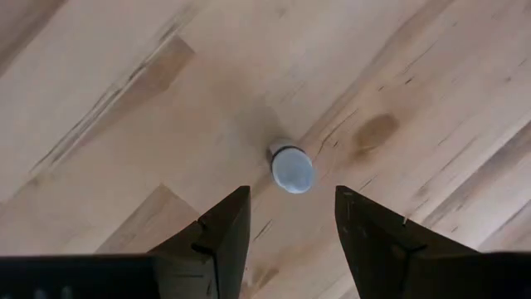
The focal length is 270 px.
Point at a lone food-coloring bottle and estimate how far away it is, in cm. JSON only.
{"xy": [290, 169], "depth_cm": 11.7}
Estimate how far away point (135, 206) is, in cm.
14.8
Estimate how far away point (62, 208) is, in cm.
14.4
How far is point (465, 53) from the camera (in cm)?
15.4
